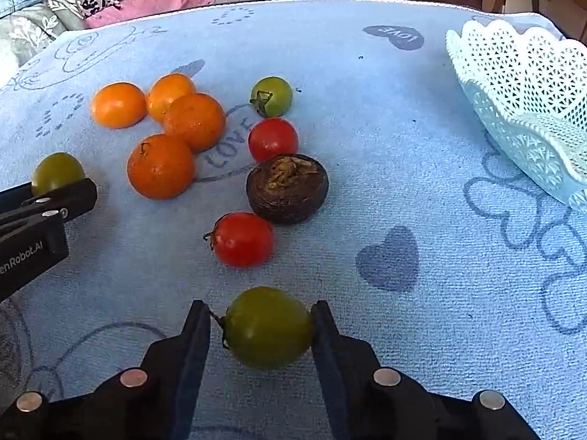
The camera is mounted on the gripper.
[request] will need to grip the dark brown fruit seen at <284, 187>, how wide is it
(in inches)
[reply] approx. 1.6 inches
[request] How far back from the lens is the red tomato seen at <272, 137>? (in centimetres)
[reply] approx. 19.2 centimetres
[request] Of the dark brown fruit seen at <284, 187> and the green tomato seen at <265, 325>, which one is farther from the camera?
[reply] the dark brown fruit
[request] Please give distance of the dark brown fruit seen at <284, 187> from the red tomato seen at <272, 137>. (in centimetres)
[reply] approx. 3.9 centimetres
